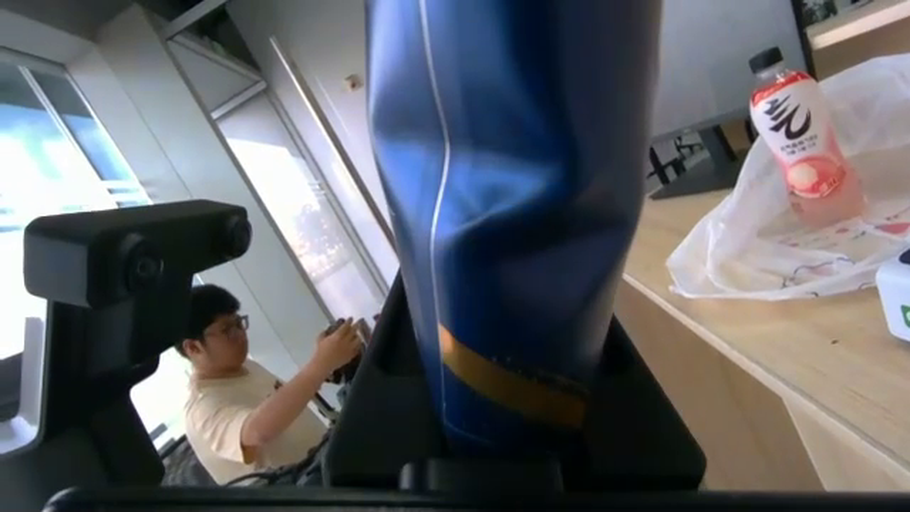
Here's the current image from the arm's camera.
[request] How long is the bottle, as best you can tell?
(A) 10.1 centimeters
(B) 21.6 centimeters
[reply] B
[request] Distance of the bottle from the lens?
(A) 100.1 centimeters
(B) 53.0 centimeters
[reply] B
